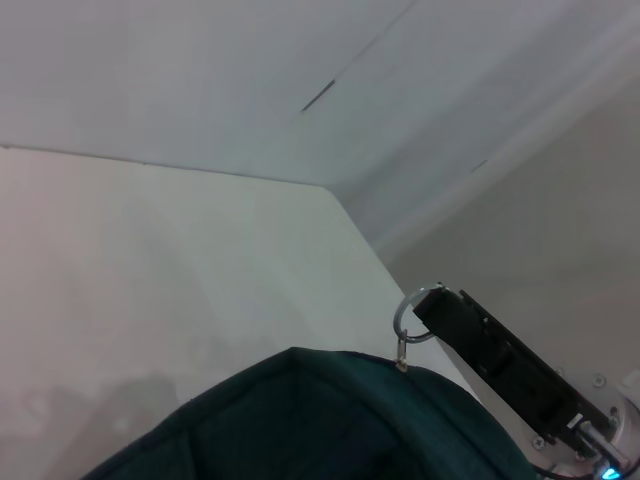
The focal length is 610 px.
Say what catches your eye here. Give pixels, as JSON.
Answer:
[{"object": "bag", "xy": [330, 421]}]

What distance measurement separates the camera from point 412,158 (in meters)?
0.931

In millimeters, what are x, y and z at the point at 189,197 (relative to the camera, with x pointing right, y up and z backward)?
(-114, 42, -560)

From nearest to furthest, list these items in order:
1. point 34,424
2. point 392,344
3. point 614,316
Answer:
point 34,424 → point 392,344 → point 614,316

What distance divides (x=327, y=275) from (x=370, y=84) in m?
0.214

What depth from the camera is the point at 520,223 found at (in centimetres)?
152.8

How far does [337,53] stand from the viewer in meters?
0.536

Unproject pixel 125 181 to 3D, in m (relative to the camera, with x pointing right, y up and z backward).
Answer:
(-0.153, 0.050, -0.497)

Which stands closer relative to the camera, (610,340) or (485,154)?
(485,154)

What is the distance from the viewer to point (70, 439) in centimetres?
32.3

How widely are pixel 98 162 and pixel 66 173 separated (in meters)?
0.039

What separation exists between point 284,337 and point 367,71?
10.61 inches

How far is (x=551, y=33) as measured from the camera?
0.782 metres

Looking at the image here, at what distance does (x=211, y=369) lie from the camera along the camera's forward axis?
44.1 cm

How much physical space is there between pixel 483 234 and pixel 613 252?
300 millimetres

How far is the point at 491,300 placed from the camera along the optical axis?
62.54 inches

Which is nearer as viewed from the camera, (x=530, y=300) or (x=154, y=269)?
(x=154, y=269)

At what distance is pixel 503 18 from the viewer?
66.0 centimetres
